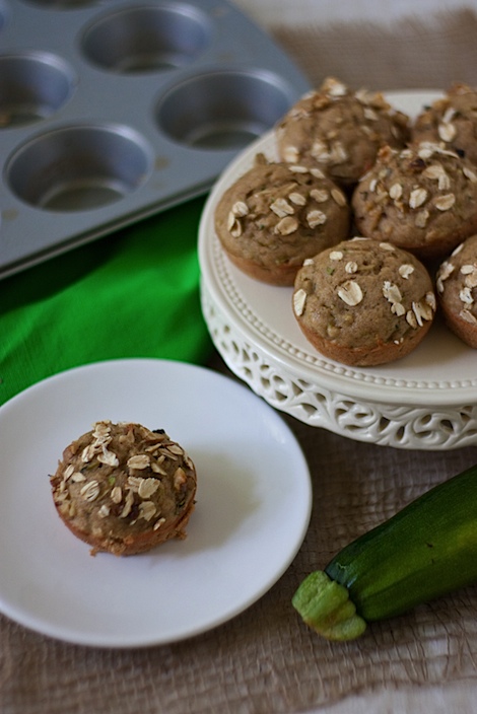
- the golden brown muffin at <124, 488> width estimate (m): 0.069
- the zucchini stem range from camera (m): 0.575
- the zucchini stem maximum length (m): 0.036
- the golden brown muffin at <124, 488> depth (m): 0.581
